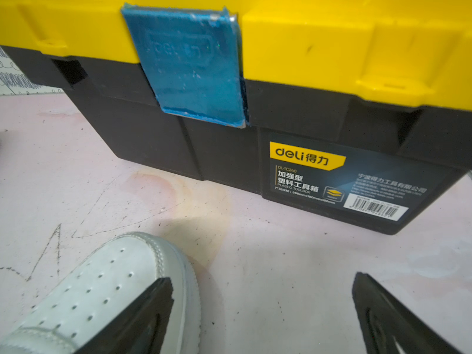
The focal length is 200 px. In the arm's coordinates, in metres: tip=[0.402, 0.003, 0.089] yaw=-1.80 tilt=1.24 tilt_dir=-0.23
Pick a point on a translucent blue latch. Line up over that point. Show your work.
Translucent blue latch: pixel (185, 42)
Spot straight below the gripper: (263, 319)
Offset right in the image ~ -0.037 m
Offset up in the image ~ 0.084 m
Image right, in the arm's axes = (cos(yaw), sin(yaw)) = (cos(-1.80), sin(-1.80)) = (-0.227, -0.974)
Image up, in the arm's axes = (-sin(yaw), cos(yaw)) = (0.974, -0.227)
Move = offset right * image right + offset up * image up = -0.037 * (-0.227, -0.974) + 0.084 * (0.974, -0.227) = (0.090, 0.017) m
Goal = tip + move = (0.402, 0.003) + (0.090, 0.017) = (0.492, 0.020) m
Length of the move = sqrt(0.090**2 + 0.017**2) = 0.092 m
Lined up before the move (within 0.02 m)? 0.092 >= 0.02, so no
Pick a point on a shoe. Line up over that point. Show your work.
Shoe: pixel (138, 258)
Spot straight below the gripper: (263, 319)
Offset right in the image ~ -0.079 m
Offset up in the image ~ 0.021 m
Image right, in the arm's axes = (cos(yaw), sin(yaw)) = (cos(-1.80), sin(-1.80)) = (-0.227, -0.974)
Image up, in the arm's axes = (-sin(yaw), cos(yaw)) = (0.974, -0.227)
Move = offset right * image right + offset up * image up = -0.079 * (-0.227, -0.974) + 0.021 * (0.974, -0.227) = (0.038, 0.072) m
Goal = tip + move = (0.402, 0.003) + (0.038, 0.072) = (0.440, 0.075) m
Length of the move = sqrt(0.038**2 + 0.072**2) = 0.081 m
Lined up before the move (within 0.02 m)? 0.081 >= 0.02, so no
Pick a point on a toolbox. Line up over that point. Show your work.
Toolbox: pixel (337, 107)
Spot straight below the gripper: (263, 319)
Offset right in the image ~ 0.040 m
Offset up in the image ~ 0.063 m
Image right, in the arm's axes = (cos(yaw), sin(yaw)) = (cos(-1.80), sin(-1.80)) = (-0.227, -0.974)
Image up, in the arm's axes = (-sin(yaw), cos(yaw)) = (0.974, -0.227)
Move = offset right * image right + offset up * image up = 0.040 * (-0.227, -0.974) + 0.063 * (0.974, -0.227) = (0.052, -0.053) m
Goal = tip + move = (0.402, 0.003) + (0.052, -0.053) = (0.454, -0.050) m
Length of the move = sqrt(0.052**2 + (-0.053)**2) = 0.074 m
Lined up before the move (within 0.02 m)? 0.074 >= 0.02, so no
